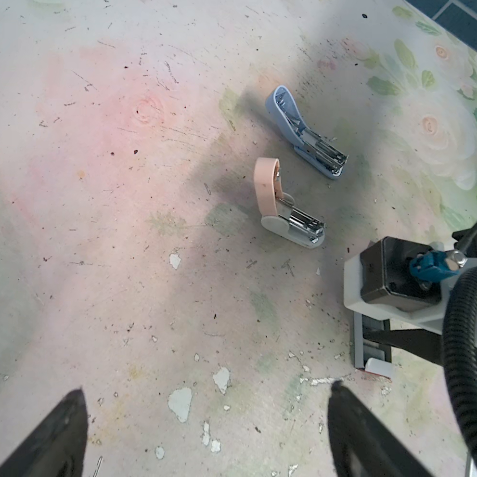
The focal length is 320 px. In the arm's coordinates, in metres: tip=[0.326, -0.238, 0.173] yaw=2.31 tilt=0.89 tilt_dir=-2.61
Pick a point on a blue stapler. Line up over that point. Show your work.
Blue stapler: pixel (309, 145)
Going straight down, the gripper lands at: (146, 378)
Offset right in the image ≈ 0.152 m
Offset up in the image ≈ 0.202 m
Image right, in the arm's axes = (cos(yaw), sin(yaw)) = (cos(2.31), sin(2.31)) = (-0.674, 0.739)
Image up, in the arm's axes = (-sin(yaw), cos(yaw)) = (-0.739, -0.674)
Move = offset right * image right + offset up * image up = 0.152 * (-0.674, 0.739) + 0.202 * (-0.739, -0.674) = (-0.252, -0.024) m
New position = tip + move = (0.326, -0.238) + (-0.252, -0.024) = (0.074, -0.262) m
Distance to move = sqrt((-0.252)^2 + (-0.024)^2) = 0.253 m
Lined up to begin with (within 0.02 m)? 0.253 >= 0.02, so no
